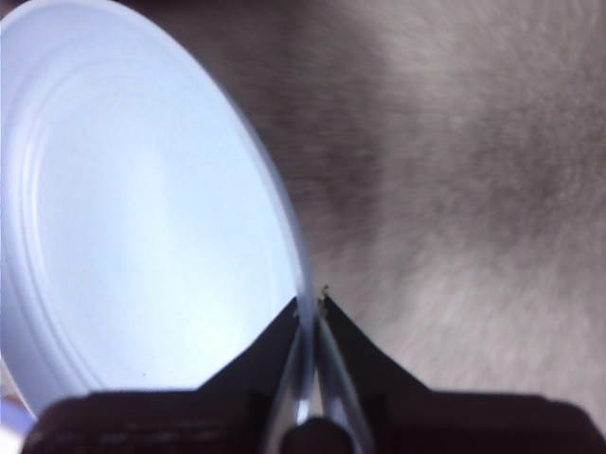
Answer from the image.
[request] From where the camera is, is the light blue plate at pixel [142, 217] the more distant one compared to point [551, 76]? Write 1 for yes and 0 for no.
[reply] 1
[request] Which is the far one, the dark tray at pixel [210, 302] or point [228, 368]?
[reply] Not in frame
